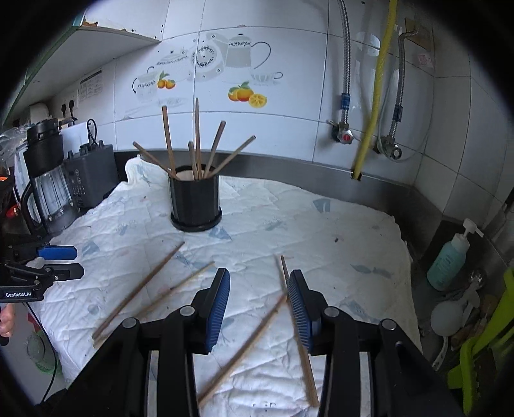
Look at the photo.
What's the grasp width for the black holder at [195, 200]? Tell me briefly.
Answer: I'd estimate 9.8 cm.
